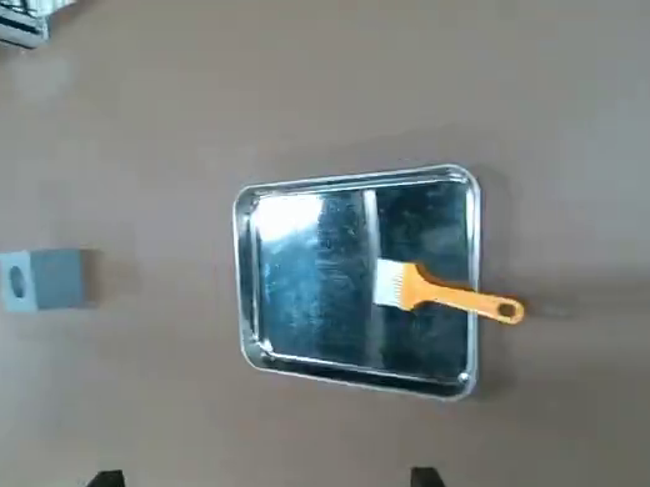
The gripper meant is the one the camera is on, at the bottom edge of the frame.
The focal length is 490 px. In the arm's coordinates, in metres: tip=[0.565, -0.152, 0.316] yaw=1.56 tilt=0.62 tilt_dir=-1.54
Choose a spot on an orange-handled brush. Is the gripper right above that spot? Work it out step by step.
Orange-handled brush: at (404, 287)
Spot straight below the gripper: (506, 321)
Offset right in the picture ≈ -0.088 m
Offset up in the picture ≈ 0.025 m
Picture right, in the arm's axes = (cos(yaw), sin(yaw)) = (cos(1.56), sin(1.56)) = (0.011, 1.000)
Picture up, in the arm's axes = (-sin(yaw), cos(yaw)) = (-1.000, 0.011)
Move = offset right × picture right + offset up × picture up = -0.088 × (0.011, 1.000) + 0.025 × (-1.000, 0.011) = (-0.026, -0.088) m
Target = tip + move = (0.565, -0.152) + (-0.026, -0.088) = (0.539, -0.240) m
Length of the move = √((-0.026)² + (-0.088)²) = 0.092 m
Lined up (within 0.02 m)? 0.092 ≥ 0.02, so no
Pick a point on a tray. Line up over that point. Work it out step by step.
Tray: at (313, 236)
Spot straight below the gripper: (506, 321)
Offset right in the picture ≈ -0.194 m
Offset up in the picture ≈ 0.072 m
Picture right, in the arm's axes = (cos(yaw), sin(yaw)) = (cos(1.56), sin(1.56)) = (0.011, 1.000)
Picture up, in the arm's axes = (-sin(yaw), cos(yaw)) = (-1.000, 0.011)
Move = offset right × picture right + offset up × picture up = -0.194 × (0.011, 1.000) + 0.072 × (-1.000, 0.011) = (-0.074, -0.193) m
Target = tip + move = (0.565, -0.152) + (-0.074, -0.193) = (0.491, -0.345) m
Length of the move = √((-0.074)² + (-0.193)²) = 0.207 m
Lined up already (within 0.02 m)? 0.207 ≥ 0.02, so no
